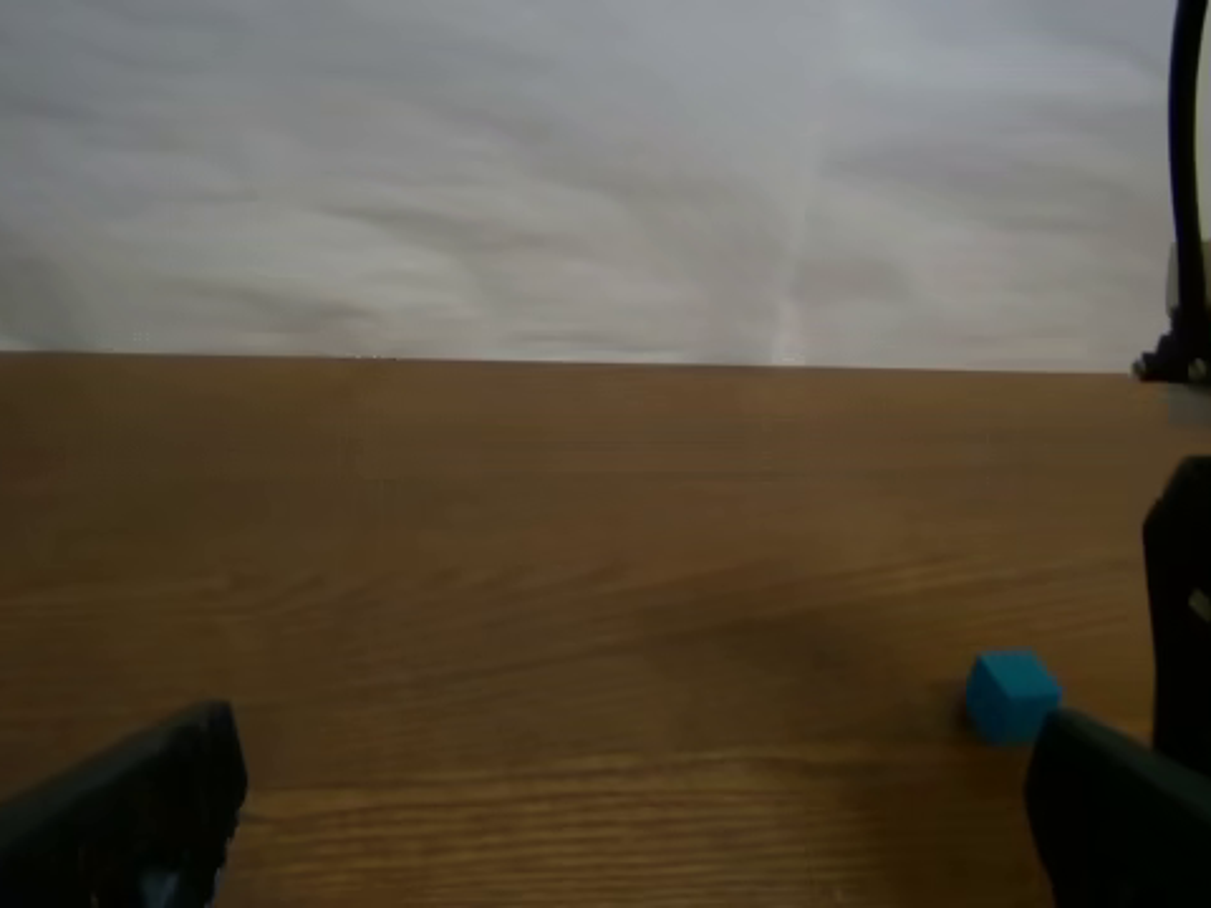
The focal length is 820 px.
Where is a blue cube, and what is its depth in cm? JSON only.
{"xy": [1015, 694], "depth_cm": 33.1}
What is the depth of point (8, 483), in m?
0.43
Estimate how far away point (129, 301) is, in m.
0.57
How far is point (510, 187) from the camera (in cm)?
57.6
